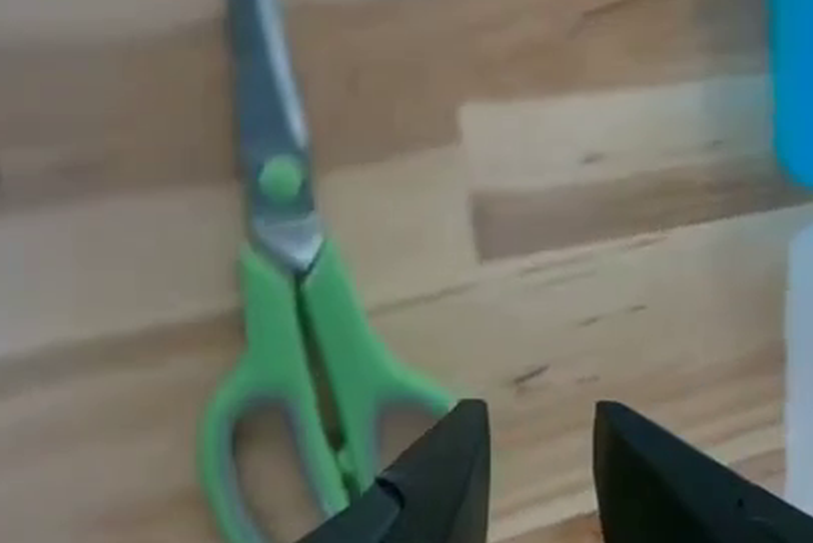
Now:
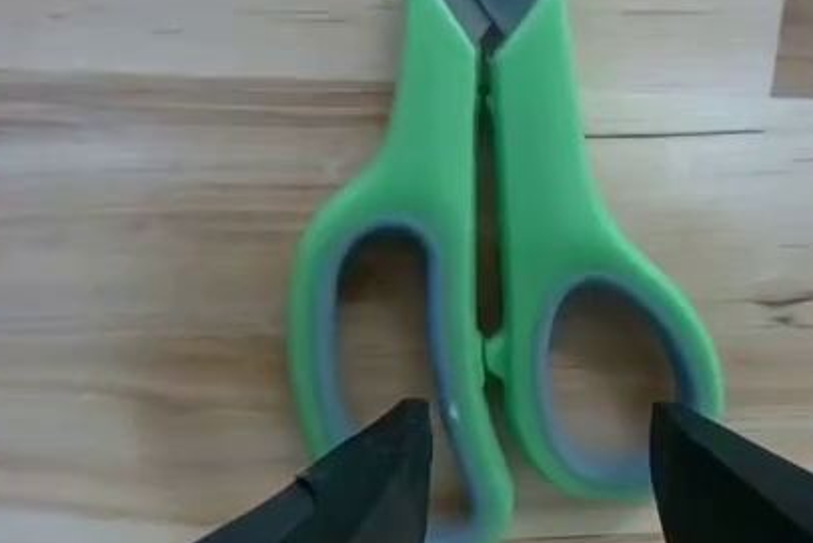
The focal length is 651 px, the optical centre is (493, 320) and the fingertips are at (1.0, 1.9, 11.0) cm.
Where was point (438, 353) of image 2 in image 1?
[307, 468]
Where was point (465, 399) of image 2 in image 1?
[329, 492]
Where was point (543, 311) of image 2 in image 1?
[368, 426]
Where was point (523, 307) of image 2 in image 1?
[355, 427]
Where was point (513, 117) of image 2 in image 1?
[321, 318]
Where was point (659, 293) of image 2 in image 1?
[438, 399]
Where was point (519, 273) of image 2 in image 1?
[345, 408]
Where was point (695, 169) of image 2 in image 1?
[442, 314]
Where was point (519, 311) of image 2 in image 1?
[353, 430]
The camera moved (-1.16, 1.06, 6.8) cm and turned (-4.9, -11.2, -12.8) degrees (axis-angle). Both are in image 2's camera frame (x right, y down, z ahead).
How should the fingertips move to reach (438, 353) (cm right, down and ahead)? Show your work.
In image 1: (307, 468)
Lens distortion: small
With the camera's turn undone = (307, 468) rotated by (4.9, 11.2, 12.8) degrees = (419, 378)
Parallax in y = 378 - 353 = 25 px
Pixels from centre = 378 - 320 = 58 px
Depth = (focal length × move down - pixels from centre × move ahead) / parallax = (651 × 1.06 - 58 × 6.8) / 25 = (690.06 - 394.4) / 25 = 295.66 / 25 = 11.8 cm
Right of the camera = (x - centre x) × depth / focal length = (438 - 493) × 11.8 / 651 = -1.0 cm
Down from the camera = (y - centre y) × depth / focal length = (353 - 320) × 11.8 / 651 = 0.6 cm
Offset = (right, down, depth) - fingertips = (-1.0, 0.6, 11.8) - (1.0, 1.9, 11.0) = (-2.0, -1.3, 0.8) cm
Would the fingertips close on that exact spot? maybe
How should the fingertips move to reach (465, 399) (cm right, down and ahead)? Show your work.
In image 1: (329, 492)
Lens distortion: small
With the camera's turn undone = (329, 492) rotated by (4.9, 11.2, 12.8) degrees = (434, 405)
Parallax in x = 434 - 465 = -31 px
Pixels from centre = 434 - 493 = -59 px
Depth = (focal length × move right - pixels from centre × move ahead) / parallax = (651 × (-1.16) - (-59) × 6.8) / (-31) = (-755.16 - (-401.2)) / (-31) = -353.96 / (-31) = 11.4 cm
Right of the camera = (x - centre x) × depth / focal length = (465 - 493) × 11.4 / 651 = -0.5 cm
Down from the camera = (y - centre y) × depth / focal length = (399 - 320) × 11.4 / 651 = 1.4 cm
Offset = (right, down, depth) - fingertips = (-0.5, 1.4, 11.4) - (1.0, 1.9, 11.0) = (-1.5, -0.5, 0.4) cm
Would the fingertips close on that exact spot? maybe
